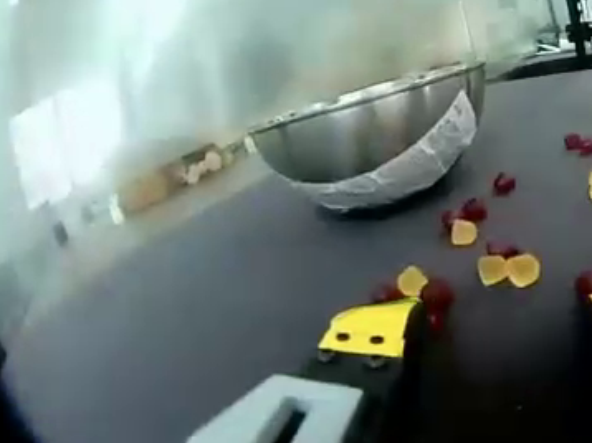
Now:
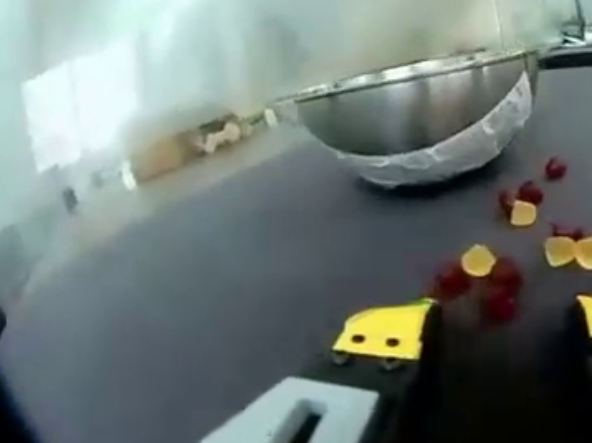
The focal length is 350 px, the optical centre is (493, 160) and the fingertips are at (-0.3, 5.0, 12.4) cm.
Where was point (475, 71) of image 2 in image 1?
[414, 92]
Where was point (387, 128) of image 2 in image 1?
[336, 154]
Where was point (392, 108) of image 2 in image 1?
[339, 134]
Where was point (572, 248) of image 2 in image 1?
[504, 267]
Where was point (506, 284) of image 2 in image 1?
[437, 304]
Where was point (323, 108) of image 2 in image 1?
[276, 138]
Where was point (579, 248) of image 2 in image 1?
[511, 266]
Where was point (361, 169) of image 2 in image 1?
[314, 196]
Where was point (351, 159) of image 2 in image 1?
[302, 187]
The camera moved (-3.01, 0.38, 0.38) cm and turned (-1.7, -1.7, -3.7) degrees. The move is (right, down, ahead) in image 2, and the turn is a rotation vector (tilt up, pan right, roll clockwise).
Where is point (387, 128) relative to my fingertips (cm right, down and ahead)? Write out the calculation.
Match in image 1: (336, 154)
Lens distortion: too large to triangulate
Depth: about 19.7 cm
Right of the camera: about -6.2 cm
Down from the camera: about -1.9 cm
Offset = (right, down, depth) - fingertips = (-6.2, -1.9, 19.7) - (-0.3, 5.0, 12.4) = (-5.9, -6.9, 7.3) cm
If I closed now, would that point be between the fingertips? no
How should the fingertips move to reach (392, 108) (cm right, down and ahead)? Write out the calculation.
Match in image 1: (339, 134)
Lens distortion: too large to triangulate
Depth: about 19.0 cm
Right of the camera: about -5.7 cm
Down from the camera: about -2.9 cm
Offset = (right, down, depth) - fingertips = (-5.7, -2.9, 19.0) - (-0.3, 5.0, 12.4) = (-5.4, -7.9, 6.6) cm
If I closed now, would that point be between the fingertips? no
